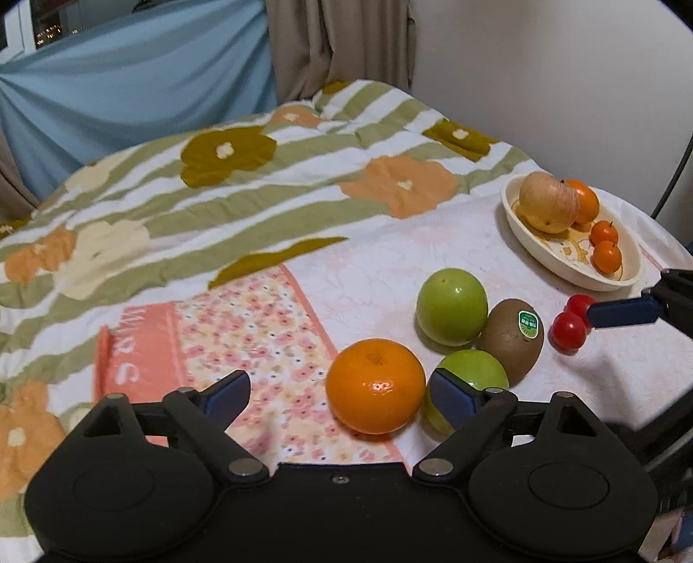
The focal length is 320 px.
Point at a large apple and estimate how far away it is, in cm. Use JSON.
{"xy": [451, 303], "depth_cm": 20.1}
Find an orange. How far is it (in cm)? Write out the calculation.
Position in the image: (376, 380)
Endpoints: (332, 364), (418, 408)
Size in the image = √((418 - 332)² + (408 - 364)²) = 97 px
Real size ≈ 5.6 cm
Distance = focal length × real size / size in the image = 320 × 5.6 / 97 = 18.5 cm
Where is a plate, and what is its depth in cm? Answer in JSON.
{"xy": [571, 245], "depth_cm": 29.7}
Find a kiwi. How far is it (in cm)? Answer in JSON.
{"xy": [501, 337], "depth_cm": 19.5}
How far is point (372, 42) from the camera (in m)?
1.030
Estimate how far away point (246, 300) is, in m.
0.259
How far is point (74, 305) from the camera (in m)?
0.485
